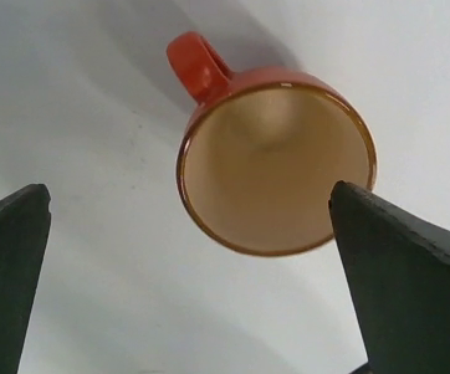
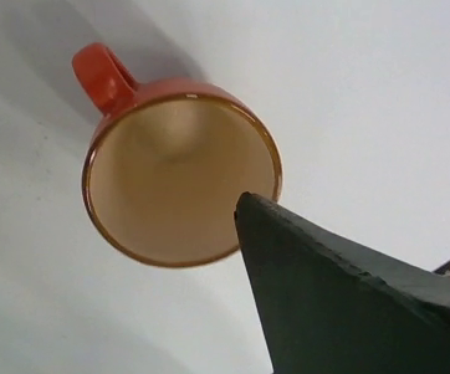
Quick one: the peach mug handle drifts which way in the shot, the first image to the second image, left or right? left
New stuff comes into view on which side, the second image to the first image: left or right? left
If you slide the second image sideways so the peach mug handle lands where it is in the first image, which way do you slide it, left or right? right
